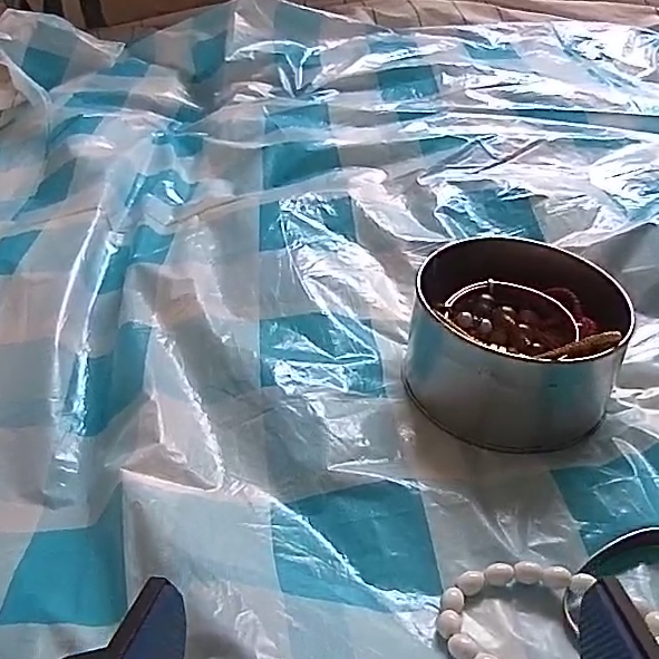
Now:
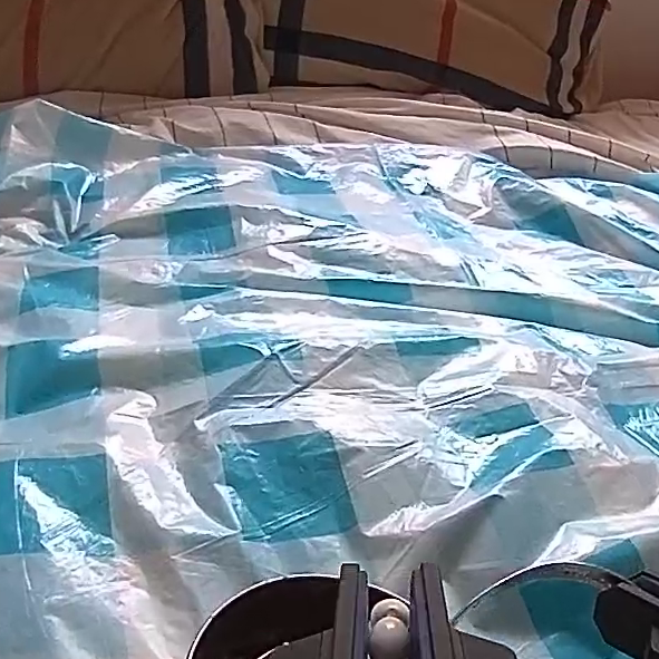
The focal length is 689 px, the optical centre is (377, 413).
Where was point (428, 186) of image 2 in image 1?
[601, 53]
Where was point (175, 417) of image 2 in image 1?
[402, 179]
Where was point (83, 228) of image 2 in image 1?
[306, 86]
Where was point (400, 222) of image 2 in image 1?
[577, 76]
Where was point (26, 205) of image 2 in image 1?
[254, 72]
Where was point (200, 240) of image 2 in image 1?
[408, 89]
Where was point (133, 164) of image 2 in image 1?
[343, 41]
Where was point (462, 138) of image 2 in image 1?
[628, 17]
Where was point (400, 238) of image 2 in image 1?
[577, 85]
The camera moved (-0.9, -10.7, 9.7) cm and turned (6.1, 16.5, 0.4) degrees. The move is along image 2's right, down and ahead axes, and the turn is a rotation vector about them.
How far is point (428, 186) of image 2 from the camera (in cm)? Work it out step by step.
Match in image 1: (601, 53)
Lens distortion: too large to triangulate
Estimated depth ~ 67.9 cm
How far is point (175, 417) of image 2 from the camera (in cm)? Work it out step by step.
Match in image 1: (402, 179)
Lens distortion: too large to triangulate
Estimated depth ~ 33.3 cm
